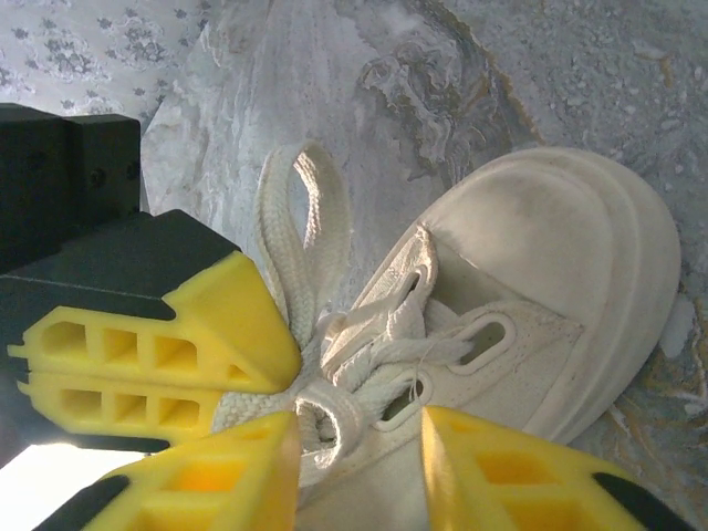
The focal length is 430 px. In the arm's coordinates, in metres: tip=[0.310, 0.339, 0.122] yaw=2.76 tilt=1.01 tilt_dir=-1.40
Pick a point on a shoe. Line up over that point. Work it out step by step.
Shoe: at (514, 310)
Where the gripper would land: (532, 426)
Gap right in the picture: about 0.019 m (as if seen from straight overhead; perspective puts the point's pixel left of the landing spot)
Gap up in the picture: about 0.033 m
Picture right, in the arm's axes = (cos(yaw), sin(yaw)) = (cos(2.76), sin(2.76)) = (-0.928, 0.372)
Picture up, in the arm's axes = (-sin(yaw), cos(yaw)) = (-0.372, -0.928)
Move = gap right * picture right + gap up * picture up = 0.019 * (-0.928, 0.372) + 0.033 * (-0.372, -0.928) = (-0.030, -0.024) m
Target = tip + move = (0.310, 0.339) + (-0.030, -0.024) = (0.280, 0.315) m
Distance to move = sqrt((-0.030)^2 + (-0.024)^2) = 0.038 m
Already lined up (within 0.02 m)? 0.038 >= 0.02, so no
